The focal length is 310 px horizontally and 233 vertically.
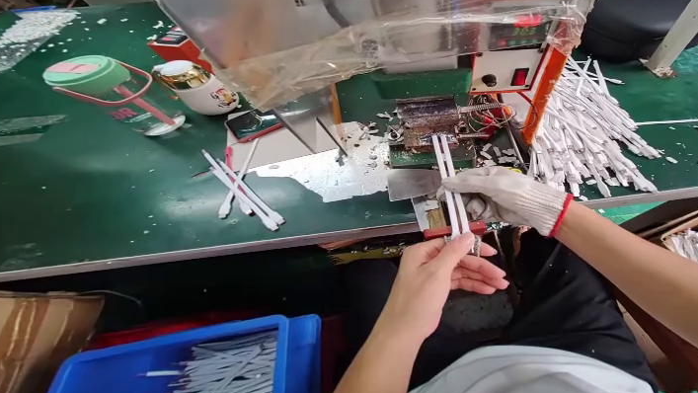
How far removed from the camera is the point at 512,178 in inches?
12.03

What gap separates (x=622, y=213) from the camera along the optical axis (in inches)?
40.25

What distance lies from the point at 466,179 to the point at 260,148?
1.248ft

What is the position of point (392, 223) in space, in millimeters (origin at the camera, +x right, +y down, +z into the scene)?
(61, 49, 460)

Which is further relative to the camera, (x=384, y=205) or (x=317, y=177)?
(x=317, y=177)

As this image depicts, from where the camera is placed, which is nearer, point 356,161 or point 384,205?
point 384,205

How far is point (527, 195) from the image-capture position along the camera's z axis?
29.1cm

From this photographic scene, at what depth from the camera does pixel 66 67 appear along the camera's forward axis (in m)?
0.53

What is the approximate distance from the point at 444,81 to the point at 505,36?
0.08 meters

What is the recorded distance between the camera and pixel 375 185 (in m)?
0.48

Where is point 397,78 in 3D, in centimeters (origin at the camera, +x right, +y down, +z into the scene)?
(4.1, -14.5, 27.3)

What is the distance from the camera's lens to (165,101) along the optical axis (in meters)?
0.63

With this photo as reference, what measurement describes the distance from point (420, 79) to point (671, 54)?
0.56 m

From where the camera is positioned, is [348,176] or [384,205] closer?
[384,205]

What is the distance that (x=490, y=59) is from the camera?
24.3cm

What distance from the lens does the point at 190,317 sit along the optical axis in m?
1.47

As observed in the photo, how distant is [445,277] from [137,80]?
0.63 m

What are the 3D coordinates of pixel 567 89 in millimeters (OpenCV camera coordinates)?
(381, -243, 445)

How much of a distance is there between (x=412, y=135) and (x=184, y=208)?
1.171 ft

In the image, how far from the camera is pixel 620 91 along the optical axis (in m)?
0.43

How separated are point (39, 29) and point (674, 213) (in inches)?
71.13
